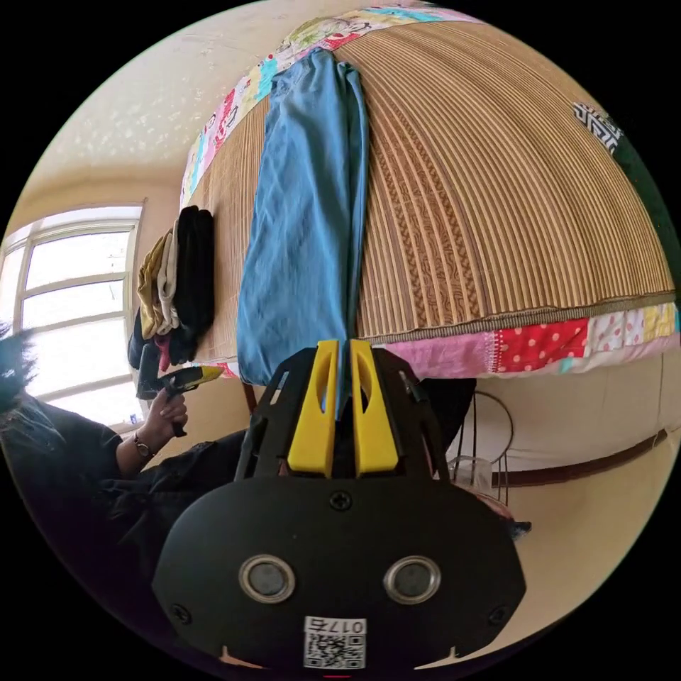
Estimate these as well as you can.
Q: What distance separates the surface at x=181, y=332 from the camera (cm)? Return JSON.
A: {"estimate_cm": 55.7}
